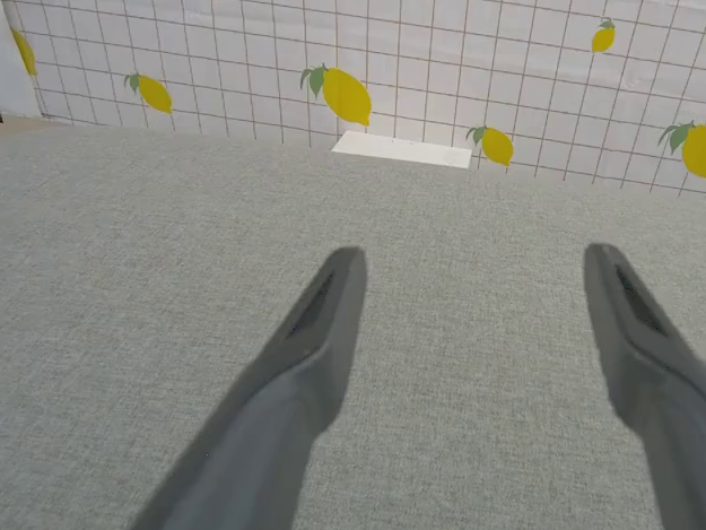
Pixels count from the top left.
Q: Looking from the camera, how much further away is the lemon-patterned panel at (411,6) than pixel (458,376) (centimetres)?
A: Around 50.9 cm, I think.
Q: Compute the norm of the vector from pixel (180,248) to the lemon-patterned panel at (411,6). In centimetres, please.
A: Around 57.9 cm.
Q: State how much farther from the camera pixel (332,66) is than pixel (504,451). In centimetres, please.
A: by 62.2 cm
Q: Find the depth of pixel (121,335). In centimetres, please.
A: Around 26.2 cm.
